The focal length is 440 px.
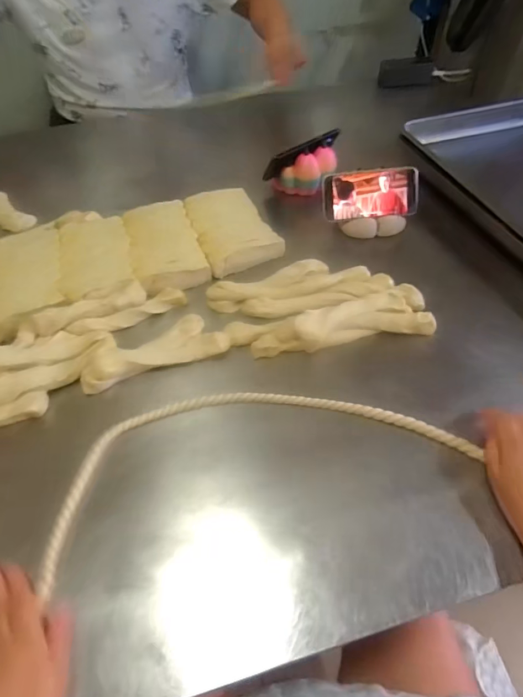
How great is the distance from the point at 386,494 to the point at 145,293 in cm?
41.6

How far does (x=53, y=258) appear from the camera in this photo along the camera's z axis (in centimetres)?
66.2

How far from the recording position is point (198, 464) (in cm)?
47.3

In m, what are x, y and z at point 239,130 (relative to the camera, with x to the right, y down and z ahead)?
(-0.063, -0.617, 1.233)

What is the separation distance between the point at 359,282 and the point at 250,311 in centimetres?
16.3

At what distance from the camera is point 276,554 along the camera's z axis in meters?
0.42

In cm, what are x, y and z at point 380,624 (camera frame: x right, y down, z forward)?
(10.5, 24.3, 38.3)

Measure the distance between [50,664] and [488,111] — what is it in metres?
1.16

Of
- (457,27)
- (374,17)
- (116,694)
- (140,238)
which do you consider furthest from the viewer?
(374,17)

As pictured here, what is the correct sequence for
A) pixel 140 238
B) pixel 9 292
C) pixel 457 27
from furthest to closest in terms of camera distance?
1. pixel 457 27
2. pixel 140 238
3. pixel 9 292

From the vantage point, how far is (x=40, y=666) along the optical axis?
35.3 cm

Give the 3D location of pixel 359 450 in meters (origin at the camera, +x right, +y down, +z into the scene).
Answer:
(0.106, 0.111, 0.472)

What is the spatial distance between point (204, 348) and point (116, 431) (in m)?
0.15

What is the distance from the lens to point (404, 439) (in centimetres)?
48.1

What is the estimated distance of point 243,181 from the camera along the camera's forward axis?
51.87 inches

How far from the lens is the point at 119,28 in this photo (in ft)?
3.39

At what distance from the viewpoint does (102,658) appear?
372 millimetres

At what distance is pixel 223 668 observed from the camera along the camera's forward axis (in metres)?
0.38

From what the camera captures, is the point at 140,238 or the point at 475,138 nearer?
the point at 140,238

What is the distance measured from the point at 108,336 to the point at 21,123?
3.873 feet

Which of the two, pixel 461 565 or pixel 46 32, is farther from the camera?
pixel 46 32

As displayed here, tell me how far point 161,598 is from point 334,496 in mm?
189

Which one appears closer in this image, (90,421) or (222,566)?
(222,566)
